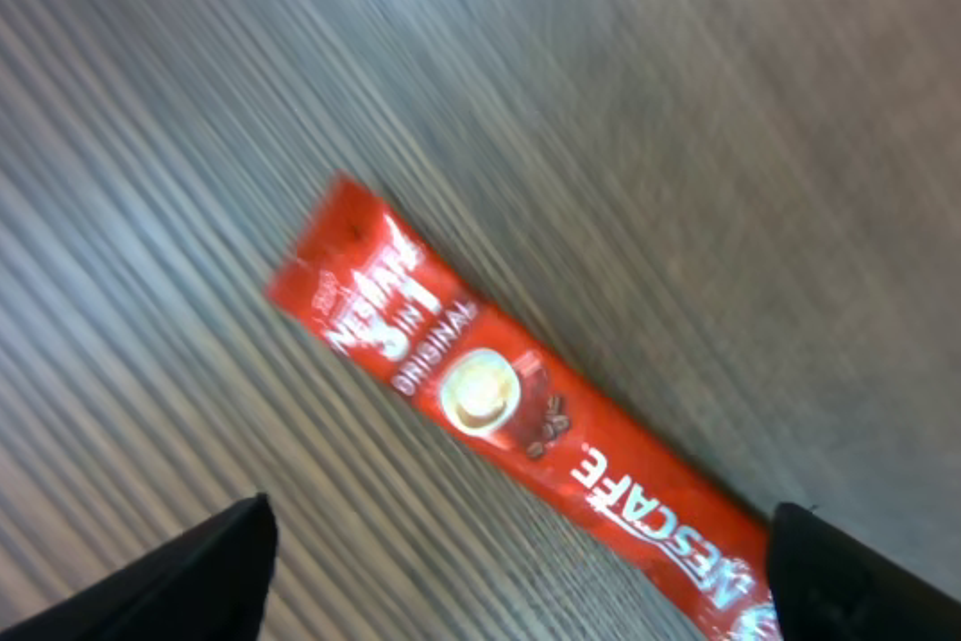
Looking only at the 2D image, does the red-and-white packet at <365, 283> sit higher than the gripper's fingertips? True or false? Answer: True.
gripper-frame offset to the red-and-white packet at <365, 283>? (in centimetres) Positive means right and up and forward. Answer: [-3.4, 2.5, 4.5]
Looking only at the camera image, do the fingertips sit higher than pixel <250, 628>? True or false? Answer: True.
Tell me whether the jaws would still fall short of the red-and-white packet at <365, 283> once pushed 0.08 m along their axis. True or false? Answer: False.
